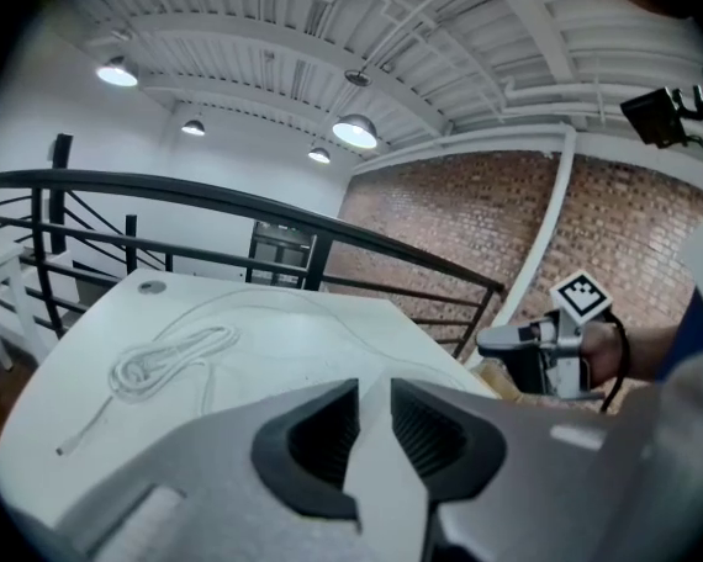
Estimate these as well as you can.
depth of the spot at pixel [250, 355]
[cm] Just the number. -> 26.7
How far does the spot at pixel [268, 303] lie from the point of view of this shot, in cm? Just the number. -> 43.0
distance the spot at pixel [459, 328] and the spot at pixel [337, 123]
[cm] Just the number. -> 251.2
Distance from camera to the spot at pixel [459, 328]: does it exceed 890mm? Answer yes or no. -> Yes
